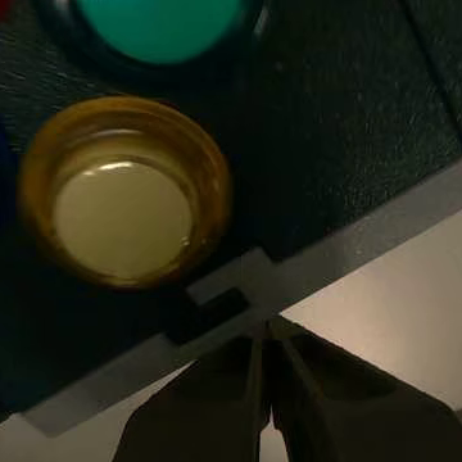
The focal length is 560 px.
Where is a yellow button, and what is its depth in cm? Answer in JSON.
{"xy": [125, 204], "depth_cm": 8.1}
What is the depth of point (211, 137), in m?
0.084
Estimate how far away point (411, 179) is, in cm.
9.3
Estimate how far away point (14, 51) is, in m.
0.074
